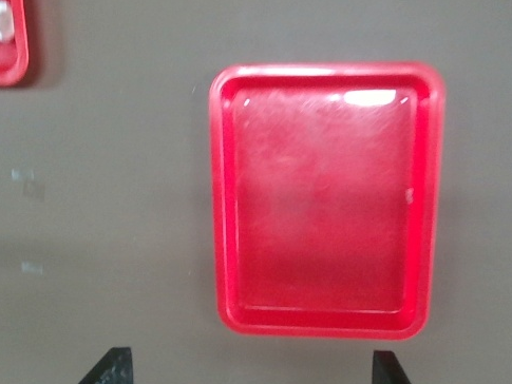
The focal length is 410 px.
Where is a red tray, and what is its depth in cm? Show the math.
Position in the image: (326, 150)
Edge pixels: (327, 64), (327, 336)
Apparent span = 336 - 64 = 272 px
Physical span ~ 33.3 cm
Distance from the camera = focal length * physical span / apparent span = 410 * 33.3 / 272 = 50.2 cm
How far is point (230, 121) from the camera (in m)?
0.50
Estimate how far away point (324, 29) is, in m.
0.48
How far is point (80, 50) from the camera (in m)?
0.51
